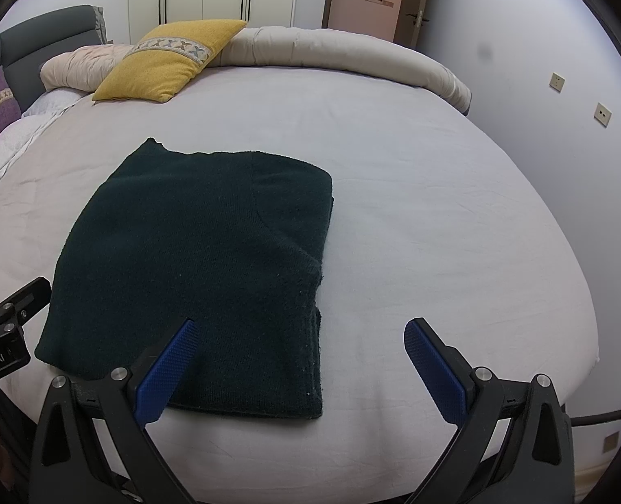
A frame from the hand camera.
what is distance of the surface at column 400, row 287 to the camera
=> Around 22.5 cm
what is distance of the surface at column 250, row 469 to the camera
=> Around 10.7 cm
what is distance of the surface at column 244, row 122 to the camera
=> Around 41.1 cm
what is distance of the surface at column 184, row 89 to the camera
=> Around 53.5 cm
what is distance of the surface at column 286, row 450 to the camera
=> Around 12.0 cm
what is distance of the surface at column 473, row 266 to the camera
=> Around 26.3 cm
